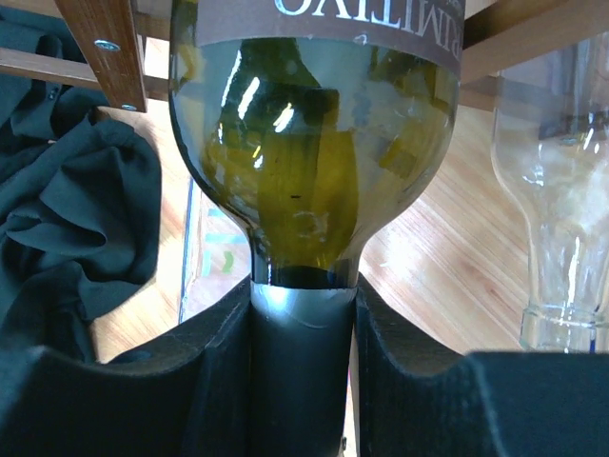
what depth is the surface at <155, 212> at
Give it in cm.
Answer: 33.9 centimetres
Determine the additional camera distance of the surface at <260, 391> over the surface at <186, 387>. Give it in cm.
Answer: 3.4 centimetres
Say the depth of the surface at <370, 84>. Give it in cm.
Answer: 8.0 centimetres
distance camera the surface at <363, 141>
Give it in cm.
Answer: 8.4 centimetres
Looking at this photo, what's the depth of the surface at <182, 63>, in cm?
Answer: 9.0 centimetres
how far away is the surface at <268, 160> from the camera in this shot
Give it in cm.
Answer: 8.5 centimetres
